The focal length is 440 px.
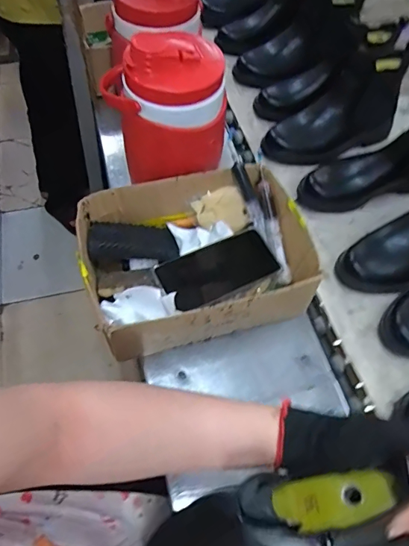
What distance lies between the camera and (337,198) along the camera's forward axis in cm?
73.7

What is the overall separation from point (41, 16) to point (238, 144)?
22.01 inches

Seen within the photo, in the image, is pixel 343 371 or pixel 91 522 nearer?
pixel 91 522

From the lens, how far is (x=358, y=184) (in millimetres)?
725

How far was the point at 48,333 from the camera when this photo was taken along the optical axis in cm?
135.8

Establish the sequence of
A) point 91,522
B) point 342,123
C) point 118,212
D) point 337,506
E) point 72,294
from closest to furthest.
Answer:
point 337,506 → point 91,522 → point 118,212 → point 342,123 → point 72,294

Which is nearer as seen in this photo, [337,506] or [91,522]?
[337,506]

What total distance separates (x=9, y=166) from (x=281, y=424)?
1635 millimetres

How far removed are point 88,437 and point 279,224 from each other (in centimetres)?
38.3

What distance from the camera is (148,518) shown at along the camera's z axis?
50.5 centimetres

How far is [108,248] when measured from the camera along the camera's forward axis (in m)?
0.568

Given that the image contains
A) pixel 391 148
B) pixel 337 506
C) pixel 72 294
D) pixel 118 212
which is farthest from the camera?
pixel 72 294

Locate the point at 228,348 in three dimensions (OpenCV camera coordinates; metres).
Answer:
(0.030, 0.098, 0.576)

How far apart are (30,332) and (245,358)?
97.9 centimetres

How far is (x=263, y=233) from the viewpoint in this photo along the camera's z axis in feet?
2.022

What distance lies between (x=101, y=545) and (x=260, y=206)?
1.440ft

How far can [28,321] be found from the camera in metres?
1.364

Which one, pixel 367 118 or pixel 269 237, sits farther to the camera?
pixel 367 118

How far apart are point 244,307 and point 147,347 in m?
0.128

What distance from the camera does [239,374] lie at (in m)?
0.573

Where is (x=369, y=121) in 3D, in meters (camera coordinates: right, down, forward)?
(0.297, -0.274, 0.790)

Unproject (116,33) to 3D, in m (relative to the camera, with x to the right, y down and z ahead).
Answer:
(-0.133, -0.363, 0.646)

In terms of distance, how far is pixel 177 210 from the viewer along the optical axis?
2.052 feet
